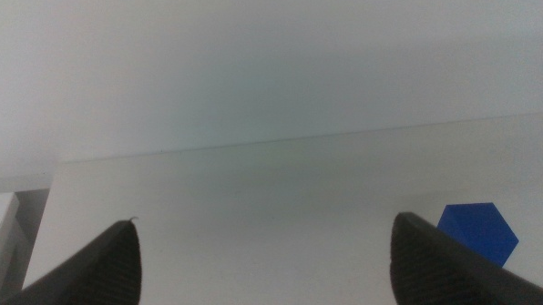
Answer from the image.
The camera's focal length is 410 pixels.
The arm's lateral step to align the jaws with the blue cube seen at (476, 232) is 22 cm right.
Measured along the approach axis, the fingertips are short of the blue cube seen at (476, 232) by 25 cm.
